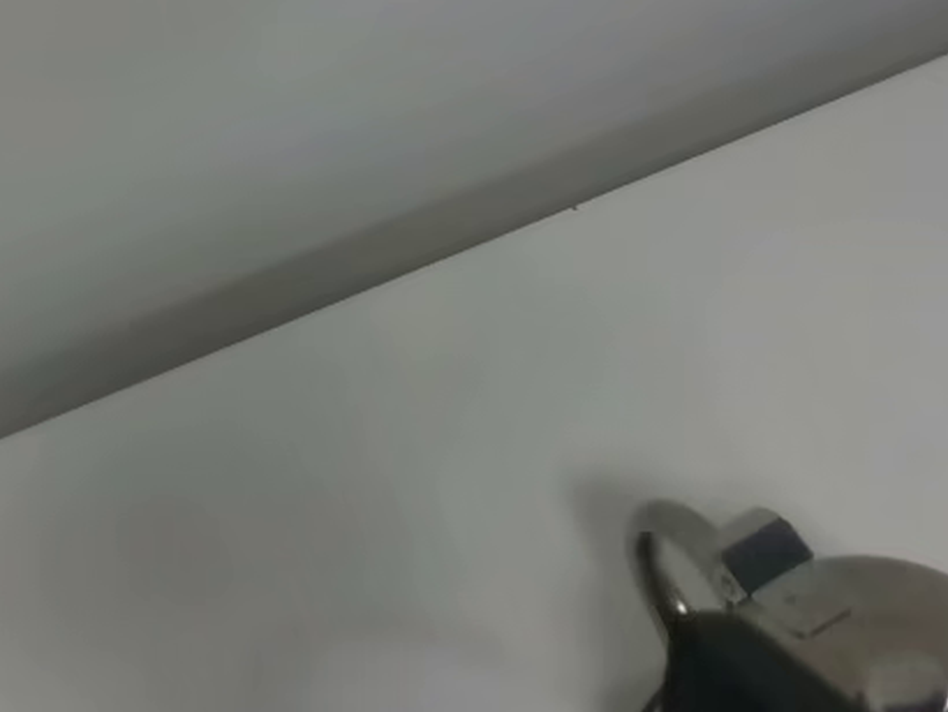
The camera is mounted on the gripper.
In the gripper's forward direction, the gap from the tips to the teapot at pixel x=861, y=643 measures 14.2 centimeters.
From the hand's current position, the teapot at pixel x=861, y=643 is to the right.
